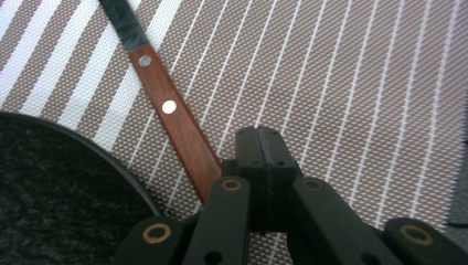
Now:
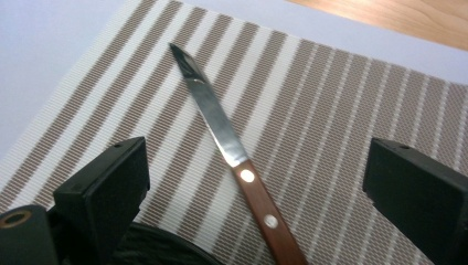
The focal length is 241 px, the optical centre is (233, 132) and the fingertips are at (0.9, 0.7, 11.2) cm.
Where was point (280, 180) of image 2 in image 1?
[190, 69]
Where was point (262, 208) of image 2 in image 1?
[160, 94]
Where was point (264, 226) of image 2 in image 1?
[161, 113]
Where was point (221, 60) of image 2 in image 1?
out of view
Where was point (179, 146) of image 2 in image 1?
[80, 38]
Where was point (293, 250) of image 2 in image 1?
[193, 135]
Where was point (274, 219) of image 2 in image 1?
[173, 104]
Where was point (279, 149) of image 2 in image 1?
[191, 36]
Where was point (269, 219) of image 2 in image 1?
[168, 105]
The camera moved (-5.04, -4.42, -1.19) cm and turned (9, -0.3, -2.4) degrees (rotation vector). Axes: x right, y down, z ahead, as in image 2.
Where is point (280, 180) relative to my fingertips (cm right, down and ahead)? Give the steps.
In image 1: (190, 69)
Lens distortion: small
Corrected for the turn = (190, 69) rotated by (-9, 0.3, 2.4) degrees = (194, 107)
Disparity in x = 194 - 280 = -86 px
Pixels from centre = 194 - 233 = -39 px
Depth = (focal length * move right - pixels from centre * move ahead) / disparity = (241 * (-5.04) - (-39) * (-1.19)) / (-86) = (-1214.64 - 46.41) / (-86) = -1261.05 / (-86) = 14.7 cm
Right of the camera = (x - centre x) * depth / focal length = (280 - 233) * 14.7 / 241 = 2.9 cm
Down from the camera = (y - centre y) * depth / focal length = (180 - 132) * 14.7 / 241 = 2.9 cm
From the fingertips = (right, down, depth) - fingertips = (2.9, 2.9, 14.7) - (0.9, 0.7, 11.2) = (2.0, 2.2, 3.5) cm
Would closing now pinch that exact spot? no
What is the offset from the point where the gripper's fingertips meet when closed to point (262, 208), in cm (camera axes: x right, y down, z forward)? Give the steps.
In image 1: (160, 94)
Lens distortion: small
Corrected for the turn = (160, 94) rotated by (-9, 0.3, 2.4) degrees = (163, 129)
Disparity in x = 163 - 262 = -99 px
Pixels from centre = 163 - 233 = -70 px
Depth = (focal length * move right - pixels from centre * move ahead) / disparity = (241 * (-5.04) - (-70) * (-1.19)) / (-99) = (-1214.64 - 83.3) / (-99) = -1297.94 / (-99) = 13.1 cm
Right of the camera = (x - centre x) * depth / focal length = (262 - 233) * 13.1 / 241 = 1.6 cm
Down from the camera = (y - centre y) * depth / focal length = (208 - 132) * 13.1 / 241 = 4.1 cm
From the fingertips = (right, down, depth) - fingertips = (1.6, 4.1, 13.1) - (0.9, 0.7, 11.2) = (0.7, 3.4, 1.9) cm
Would closing now pinch that exact spot? no
